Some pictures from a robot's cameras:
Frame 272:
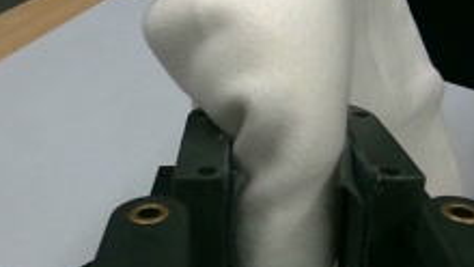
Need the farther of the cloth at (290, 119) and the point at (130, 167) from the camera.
The point at (130, 167), I'd say.

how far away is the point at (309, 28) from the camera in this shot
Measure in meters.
Roughly 0.09 m from the viewpoint.

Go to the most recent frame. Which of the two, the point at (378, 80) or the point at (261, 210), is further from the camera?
The point at (378, 80) lies farther out.

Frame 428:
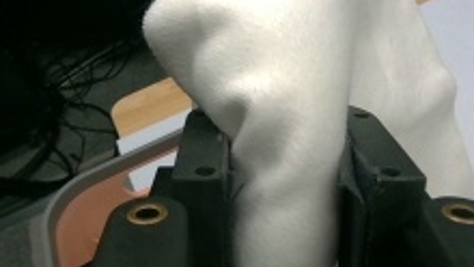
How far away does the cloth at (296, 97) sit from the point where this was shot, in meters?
0.09 m from the camera.

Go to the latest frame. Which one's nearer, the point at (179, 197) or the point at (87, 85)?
Should be the point at (179, 197).

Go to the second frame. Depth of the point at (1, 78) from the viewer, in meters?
The camera is 1.52 m from the point at (1, 78).

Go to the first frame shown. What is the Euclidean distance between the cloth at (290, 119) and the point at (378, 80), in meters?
Looks like 0.07 m.

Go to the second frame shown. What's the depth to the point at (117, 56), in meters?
About 2.00 m.

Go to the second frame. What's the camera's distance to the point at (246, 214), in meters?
It's roughly 0.09 m from the lens.

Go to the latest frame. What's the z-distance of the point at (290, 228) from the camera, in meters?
0.09 m or so.

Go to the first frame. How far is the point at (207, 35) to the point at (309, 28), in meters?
0.02 m

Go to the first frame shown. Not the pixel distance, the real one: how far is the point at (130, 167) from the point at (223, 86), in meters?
Estimated: 0.24 m.

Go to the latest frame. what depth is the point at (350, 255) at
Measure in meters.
About 0.09 m.

